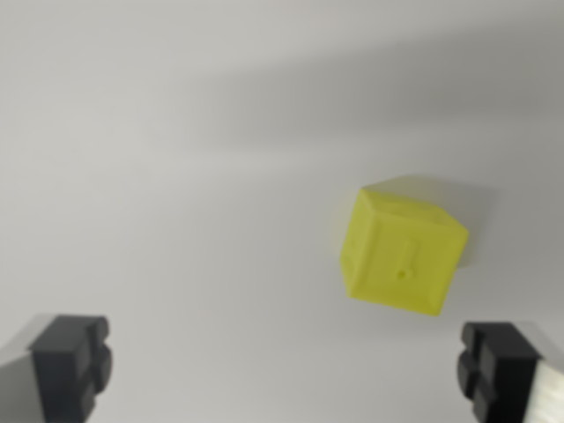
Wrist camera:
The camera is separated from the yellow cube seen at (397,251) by 0.248 m.
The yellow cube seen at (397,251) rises 0.054 m from the tabletop.
